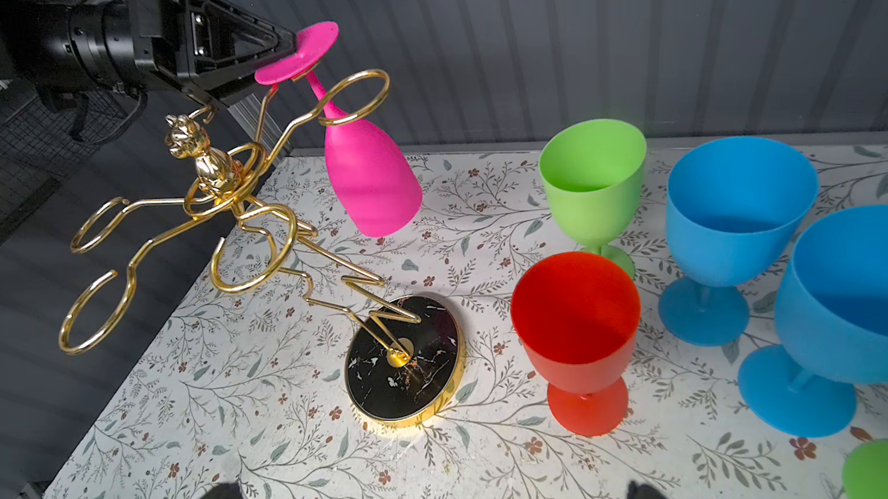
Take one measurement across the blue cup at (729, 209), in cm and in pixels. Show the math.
True size ≈ 18.2 cm
Edge pixels: (666, 327), (768, 139)
Size in the image = √((768 - 666)² + (327 - 139)²) = 214 px
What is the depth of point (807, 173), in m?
0.250
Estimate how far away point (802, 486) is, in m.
0.297
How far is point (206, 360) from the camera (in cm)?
63.0
